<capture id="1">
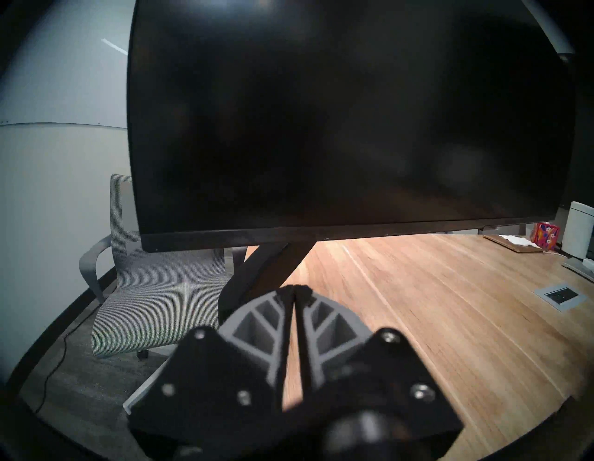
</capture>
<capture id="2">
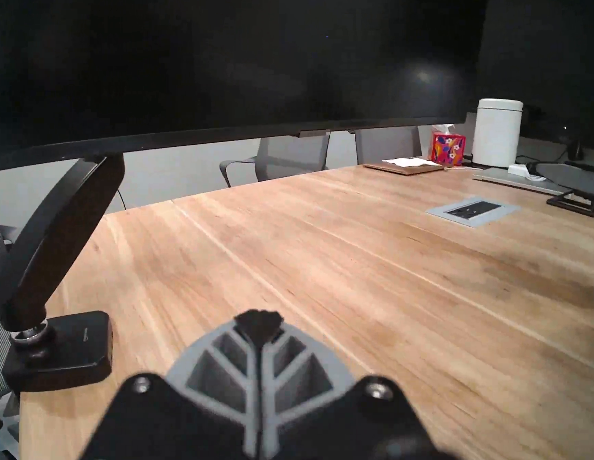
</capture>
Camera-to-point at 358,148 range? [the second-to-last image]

17.7cm.

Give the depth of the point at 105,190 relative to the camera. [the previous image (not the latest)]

162.1cm.

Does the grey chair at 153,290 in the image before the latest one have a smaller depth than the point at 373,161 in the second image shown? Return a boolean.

True

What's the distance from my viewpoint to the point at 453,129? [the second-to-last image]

20.0cm.

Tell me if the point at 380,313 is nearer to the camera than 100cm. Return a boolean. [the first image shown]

True

